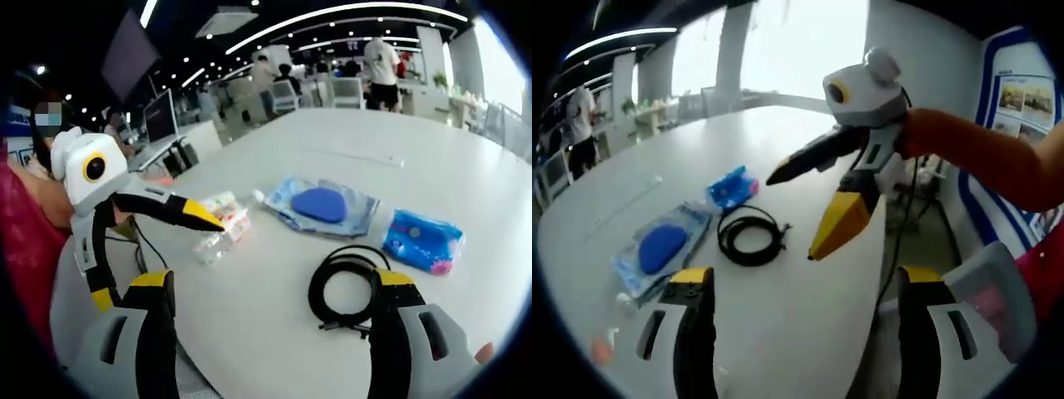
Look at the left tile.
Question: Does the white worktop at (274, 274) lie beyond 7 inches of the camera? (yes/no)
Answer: Yes.

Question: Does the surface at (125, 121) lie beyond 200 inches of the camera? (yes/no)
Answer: No.

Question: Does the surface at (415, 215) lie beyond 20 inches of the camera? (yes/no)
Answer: No.

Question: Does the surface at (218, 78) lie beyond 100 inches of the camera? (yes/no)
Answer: Yes.

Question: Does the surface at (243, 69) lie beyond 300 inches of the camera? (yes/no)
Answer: No.

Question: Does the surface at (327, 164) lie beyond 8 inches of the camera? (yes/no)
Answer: Yes.

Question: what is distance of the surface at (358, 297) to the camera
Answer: 7.1 inches.

